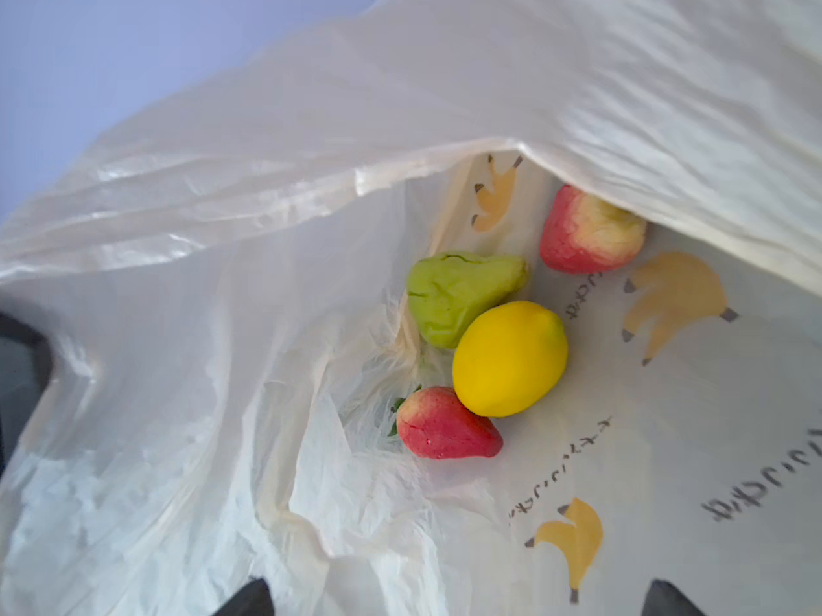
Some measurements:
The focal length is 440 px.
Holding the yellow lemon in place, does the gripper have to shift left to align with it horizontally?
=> No
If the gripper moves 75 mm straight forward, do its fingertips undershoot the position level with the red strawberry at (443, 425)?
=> Yes
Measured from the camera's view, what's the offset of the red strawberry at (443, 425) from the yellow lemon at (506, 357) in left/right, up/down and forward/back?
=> 38 mm to the left, then 43 mm down, then 32 mm forward
